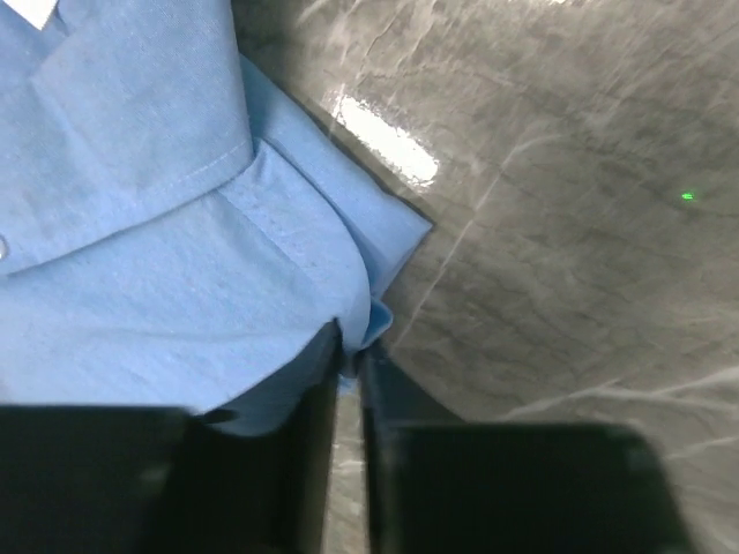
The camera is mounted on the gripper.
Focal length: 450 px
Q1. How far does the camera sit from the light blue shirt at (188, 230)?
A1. I'd say 0.152 m.

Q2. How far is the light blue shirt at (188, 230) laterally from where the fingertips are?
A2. 0.055 m to the left.

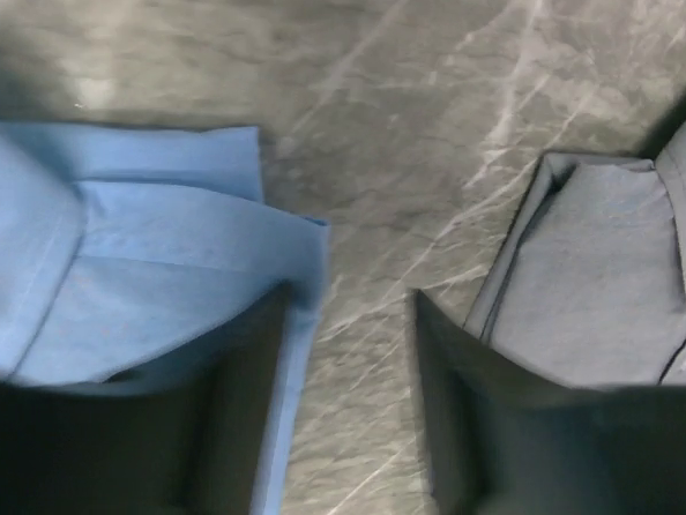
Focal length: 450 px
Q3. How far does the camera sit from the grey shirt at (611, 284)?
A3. I'd say 0.214 m.

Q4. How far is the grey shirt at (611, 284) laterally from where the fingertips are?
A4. 0.122 m to the right.

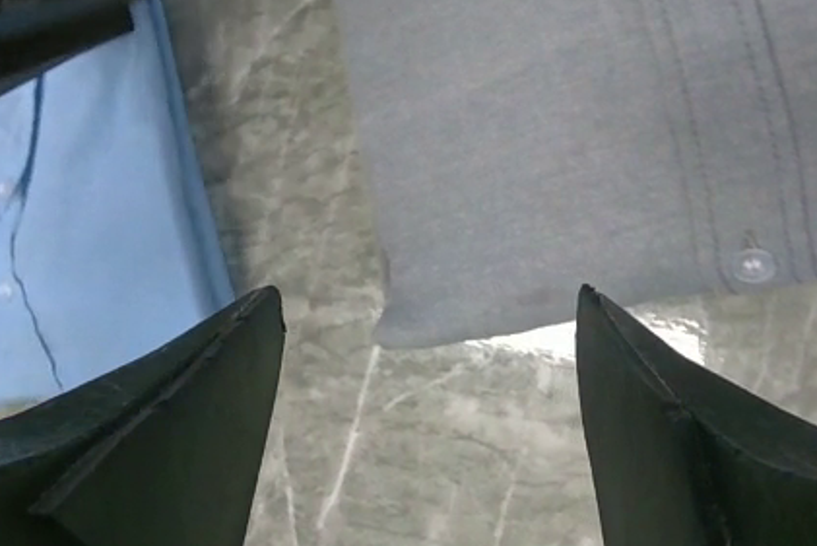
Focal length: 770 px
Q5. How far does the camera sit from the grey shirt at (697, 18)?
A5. I'd say 0.207 m.

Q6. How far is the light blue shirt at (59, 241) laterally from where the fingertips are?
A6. 0.202 m to the left.

